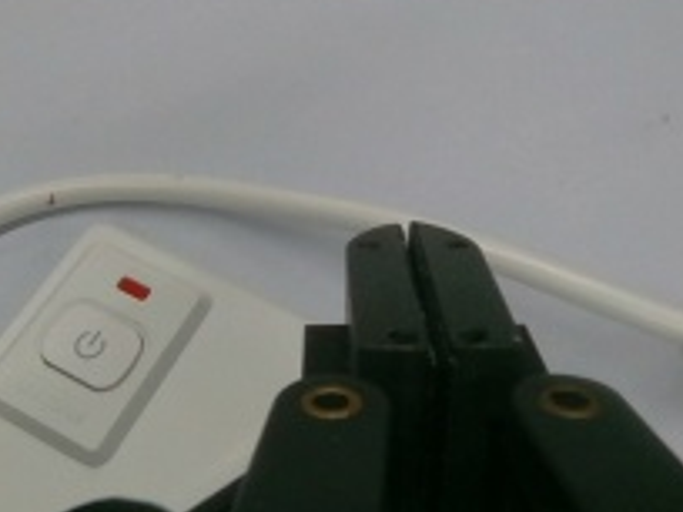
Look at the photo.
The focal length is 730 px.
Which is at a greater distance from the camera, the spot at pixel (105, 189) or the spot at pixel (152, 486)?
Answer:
The spot at pixel (105, 189)
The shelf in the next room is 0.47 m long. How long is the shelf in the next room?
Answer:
The shelf in the next room is 0.47 m long.
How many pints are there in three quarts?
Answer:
Six pints.
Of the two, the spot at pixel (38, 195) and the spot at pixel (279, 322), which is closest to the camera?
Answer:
The spot at pixel (279, 322)
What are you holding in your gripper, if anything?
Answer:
I'm not holding anything.
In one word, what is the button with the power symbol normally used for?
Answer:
Switching
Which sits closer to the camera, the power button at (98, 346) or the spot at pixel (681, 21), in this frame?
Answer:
The power button at (98, 346)
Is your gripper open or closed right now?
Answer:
It's closed.
